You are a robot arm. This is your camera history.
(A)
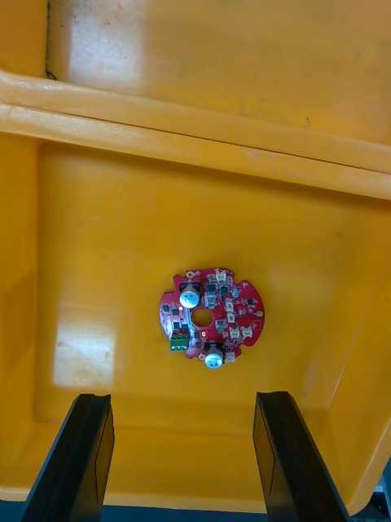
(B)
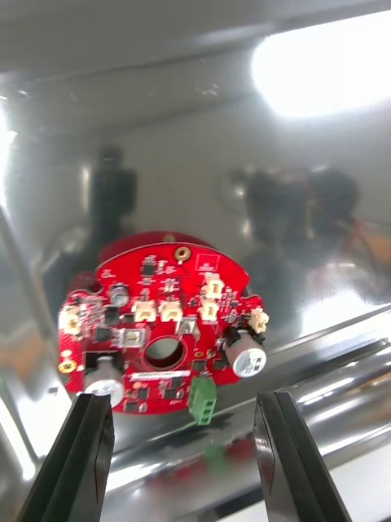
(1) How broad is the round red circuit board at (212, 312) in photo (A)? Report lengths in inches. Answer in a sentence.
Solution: I'd put it at 3.7 in.
